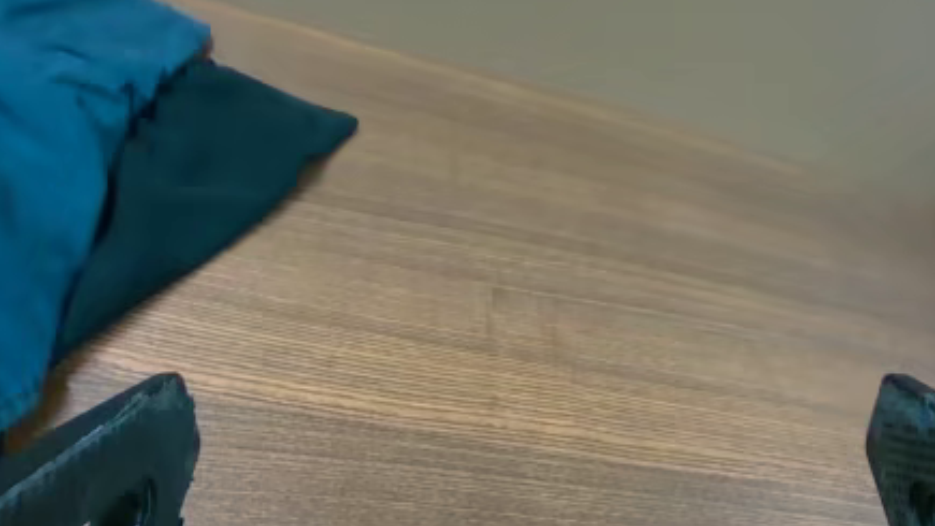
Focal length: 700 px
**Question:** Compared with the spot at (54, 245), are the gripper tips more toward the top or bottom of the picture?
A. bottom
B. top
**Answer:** A. bottom

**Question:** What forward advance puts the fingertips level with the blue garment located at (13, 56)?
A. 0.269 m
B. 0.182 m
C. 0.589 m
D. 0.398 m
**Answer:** A. 0.269 m

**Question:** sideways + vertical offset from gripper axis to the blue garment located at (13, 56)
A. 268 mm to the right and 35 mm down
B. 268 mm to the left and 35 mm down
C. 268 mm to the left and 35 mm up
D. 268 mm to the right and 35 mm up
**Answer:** B. 268 mm to the left and 35 mm down

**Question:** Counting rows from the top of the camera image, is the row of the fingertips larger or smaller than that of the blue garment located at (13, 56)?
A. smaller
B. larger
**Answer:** B. larger

